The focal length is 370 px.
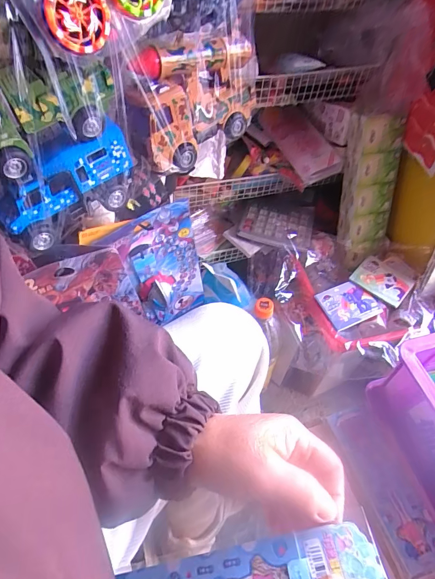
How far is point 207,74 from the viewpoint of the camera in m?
0.41

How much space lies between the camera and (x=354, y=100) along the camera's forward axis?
2.003ft

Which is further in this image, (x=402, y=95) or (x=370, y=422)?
(x=402, y=95)

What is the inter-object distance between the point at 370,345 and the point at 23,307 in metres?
0.49

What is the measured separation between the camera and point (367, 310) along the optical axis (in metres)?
0.60

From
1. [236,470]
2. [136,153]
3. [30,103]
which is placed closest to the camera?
[236,470]

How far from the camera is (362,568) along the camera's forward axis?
21.2 centimetres

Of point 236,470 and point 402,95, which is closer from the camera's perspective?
point 236,470

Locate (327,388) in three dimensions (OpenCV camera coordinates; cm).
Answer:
(18.0, 16.2, 59.7)

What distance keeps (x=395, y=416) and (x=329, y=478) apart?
16.2cm

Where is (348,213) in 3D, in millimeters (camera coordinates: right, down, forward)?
(230, -134, 644)

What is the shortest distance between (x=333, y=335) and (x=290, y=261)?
5.83 inches

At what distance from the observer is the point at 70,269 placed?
0.44 m

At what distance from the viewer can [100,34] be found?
24.9 cm

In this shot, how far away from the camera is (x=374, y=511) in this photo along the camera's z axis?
31.9 centimetres

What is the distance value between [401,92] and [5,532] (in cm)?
67.6

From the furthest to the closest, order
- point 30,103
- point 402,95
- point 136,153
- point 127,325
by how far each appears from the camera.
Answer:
point 402,95 > point 136,153 > point 30,103 > point 127,325

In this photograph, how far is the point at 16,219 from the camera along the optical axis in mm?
346

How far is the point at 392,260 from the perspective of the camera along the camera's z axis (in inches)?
25.99

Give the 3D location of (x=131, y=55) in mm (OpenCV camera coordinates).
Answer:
(-78, -212, 332)

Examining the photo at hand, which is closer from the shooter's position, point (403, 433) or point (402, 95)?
point (403, 433)

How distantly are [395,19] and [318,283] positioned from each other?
411 mm

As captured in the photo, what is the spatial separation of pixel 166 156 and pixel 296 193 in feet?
1.26
